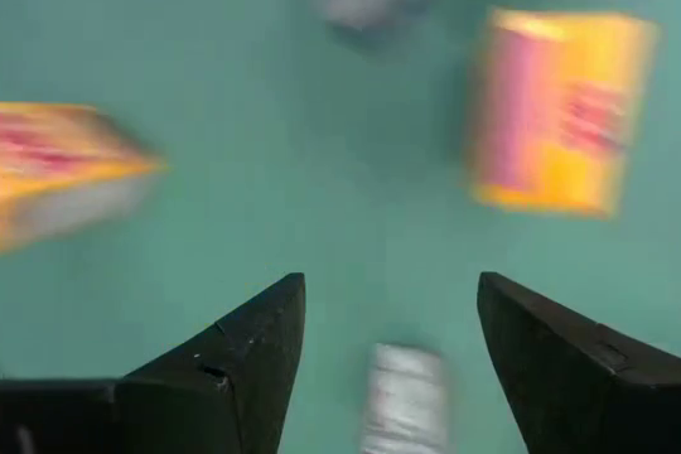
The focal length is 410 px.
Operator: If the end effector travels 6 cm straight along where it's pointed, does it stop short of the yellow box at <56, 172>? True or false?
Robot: true
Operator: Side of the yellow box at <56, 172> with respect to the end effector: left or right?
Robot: left
